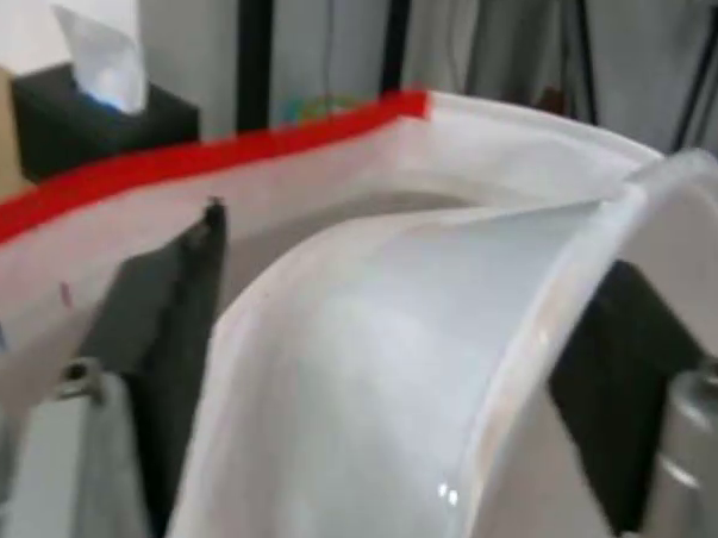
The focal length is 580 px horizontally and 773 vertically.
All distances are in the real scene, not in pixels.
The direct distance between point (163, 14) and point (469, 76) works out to 112 cm.
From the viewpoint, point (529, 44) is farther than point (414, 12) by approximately 92 cm.
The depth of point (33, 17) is 85 cm.
